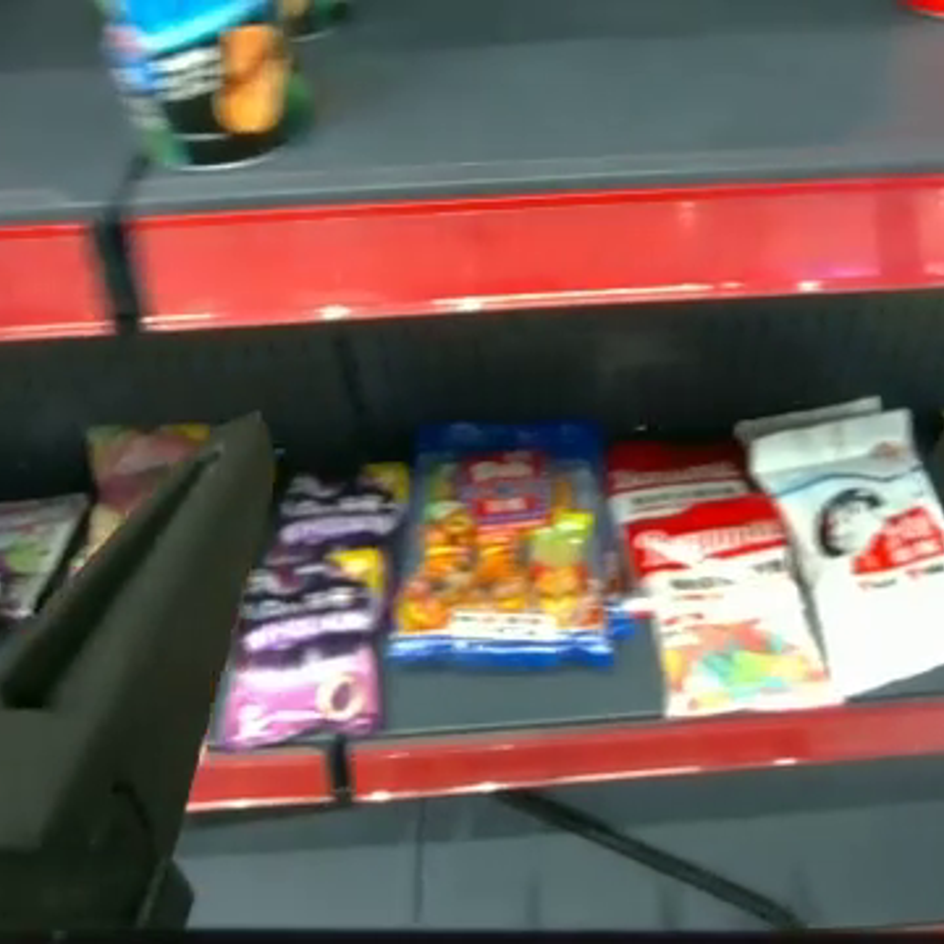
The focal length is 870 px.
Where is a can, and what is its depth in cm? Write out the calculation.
Pixel: (197, 51)
Opposite edges: (119, 83), (302, 83)
Size in pixels = 302 - 119 = 183 px
Physical size ≈ 6.5 cm
Depth = focal length · physical size / size in pixels = 870 · 6.5 / 183 = 30.9 cm
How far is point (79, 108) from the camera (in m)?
0.373
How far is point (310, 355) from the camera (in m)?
0.724
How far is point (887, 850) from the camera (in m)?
0.945
